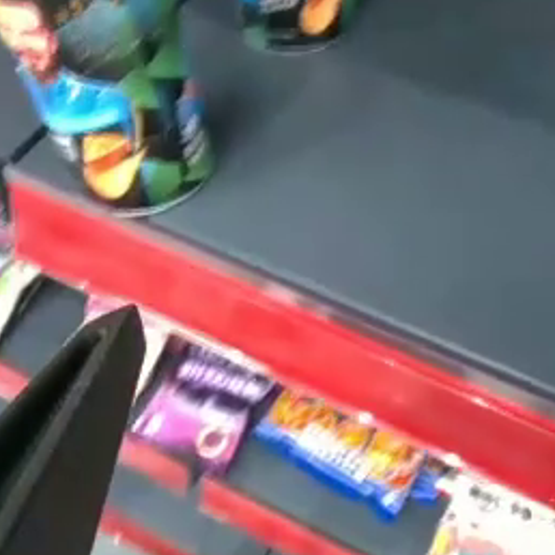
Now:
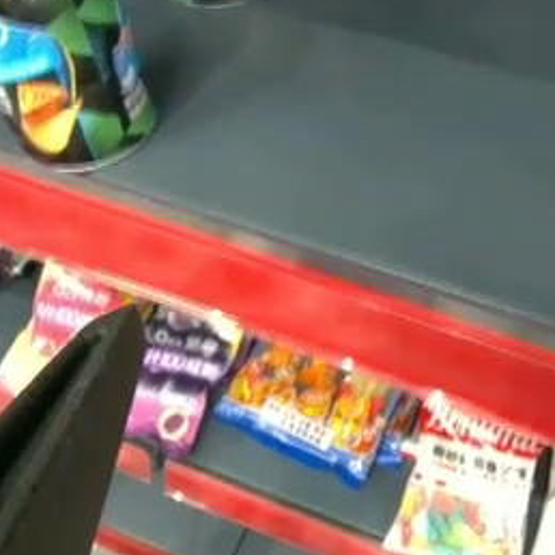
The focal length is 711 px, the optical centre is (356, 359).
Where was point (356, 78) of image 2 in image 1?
[416, 133]
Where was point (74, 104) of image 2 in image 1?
[136, 153]
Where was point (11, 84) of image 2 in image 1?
[78, 136]
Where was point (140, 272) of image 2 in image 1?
[182, 311]
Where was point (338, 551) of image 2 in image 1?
out of view
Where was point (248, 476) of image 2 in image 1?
[280, 500]
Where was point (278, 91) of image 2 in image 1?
[338, 143]
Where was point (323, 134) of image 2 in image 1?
[380, 191]
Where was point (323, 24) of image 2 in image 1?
[388, 75]
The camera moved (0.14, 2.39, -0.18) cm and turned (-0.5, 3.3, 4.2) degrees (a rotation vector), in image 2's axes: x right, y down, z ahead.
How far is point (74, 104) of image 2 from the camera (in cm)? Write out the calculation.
Match in image 1: (136, 153)
Lens distortion: small
With the camera's turn undone = (136, 153) rotated by (0.5, -3.3, -4.2) degrees = (74, 161)
Shift in y = 161 - 104 = 57 px
Pixels from centre = 161 - 359 = -198 px
Depth = (focal length * move down - pixels from centre * move ahead) / shift = (711 * 2.39 - (-198) * (-0.18)) / 57 = (1699.29 - 35.64) / 57 = 1663.65 / 57 = 29.2 cm
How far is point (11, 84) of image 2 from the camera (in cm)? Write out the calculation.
Match in image 1: (78, 136)
Lens distortion: small
With the camera's turn undone = (78, 136) rotated by (0.5, -3.3, -4.2) degrees = (12, 146)
Shift in y = 146 - 84 = 62 px
Pixels from centre = 146 - 359 = -213 px
Depth = (focal length * move down - pixels from centre * move ahead) / shift = (711 * 2.39 - (-213) * (-0.18)) / 62 = (1699.29 - 38.34) / 62 = 1660.95 / 62 = 26.8 cm
